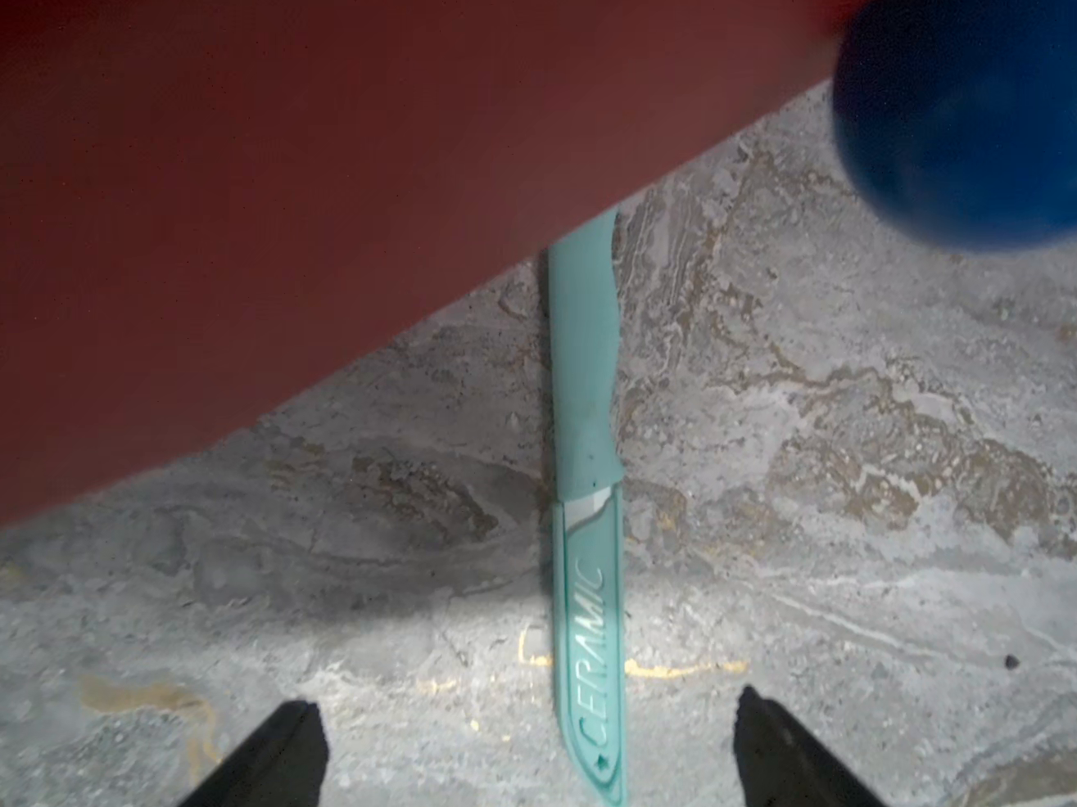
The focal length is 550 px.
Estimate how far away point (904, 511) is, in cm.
16.8
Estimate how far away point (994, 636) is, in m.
0.174
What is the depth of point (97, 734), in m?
0.139
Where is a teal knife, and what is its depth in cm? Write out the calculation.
Position in the image: (584, 309)
Opposite edges: (553, 512), (621, 511)
Apparent size = sqrt((621 - 553)^2 + (512 - 511)^2) = 68 px
Actual size ≈ 1.8 cm
Distance from the camera = focal length * actual size / apparent size = 550 * 1.8 / 68 = 14.6 cm
